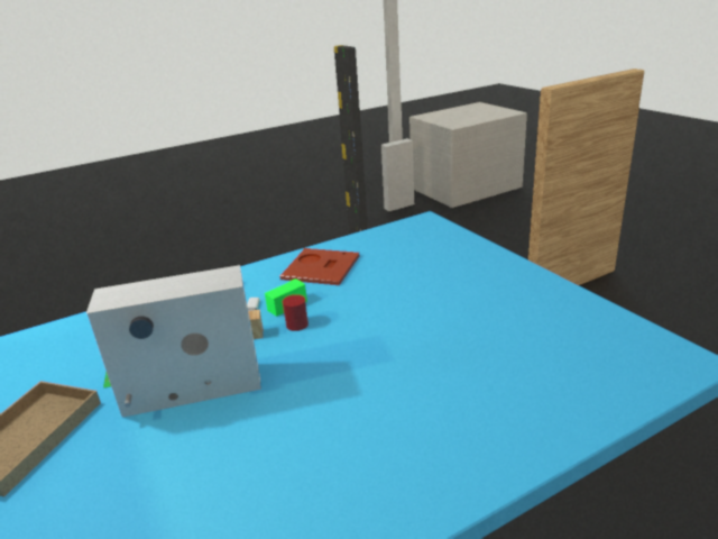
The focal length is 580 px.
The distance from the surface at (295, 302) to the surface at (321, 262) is 21.6 cm.
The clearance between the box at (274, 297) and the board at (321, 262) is 5.1 cm.
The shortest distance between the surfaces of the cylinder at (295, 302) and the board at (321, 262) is 11.8 cm.
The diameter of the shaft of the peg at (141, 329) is 2.8 cm.
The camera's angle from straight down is 63 degrees.
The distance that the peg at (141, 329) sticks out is 0.9 cm.
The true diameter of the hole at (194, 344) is 3.4 cm.
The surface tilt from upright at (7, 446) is 90 degrees.
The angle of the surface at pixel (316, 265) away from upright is 84 degrees.
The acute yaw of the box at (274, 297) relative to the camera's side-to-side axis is 41 degrees.
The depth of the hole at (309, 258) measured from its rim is 0.6 cm.
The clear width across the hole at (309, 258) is 4.4 cm.
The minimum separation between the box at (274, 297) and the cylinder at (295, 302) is 2.8 cm.
